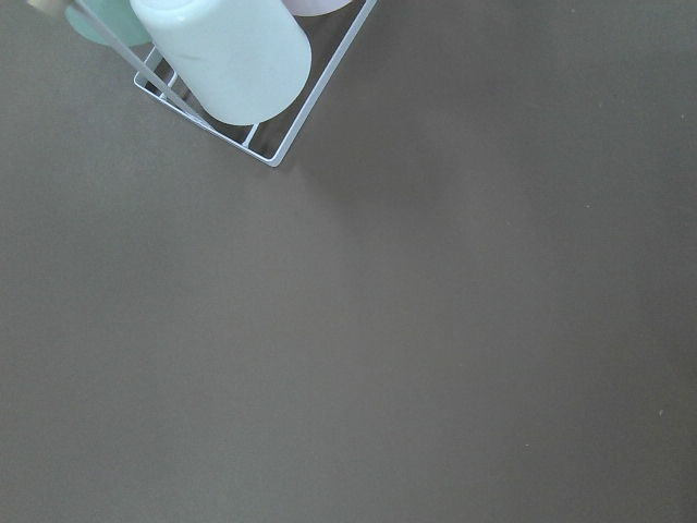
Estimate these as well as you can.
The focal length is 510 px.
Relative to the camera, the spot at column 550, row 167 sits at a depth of 35.9 cm.
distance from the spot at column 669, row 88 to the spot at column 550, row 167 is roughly 9.9 cm
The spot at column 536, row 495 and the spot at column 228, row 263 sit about 27.0 cm from each other.
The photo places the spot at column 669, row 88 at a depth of 35.5 cm.
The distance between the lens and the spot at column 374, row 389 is 35.8 cm.
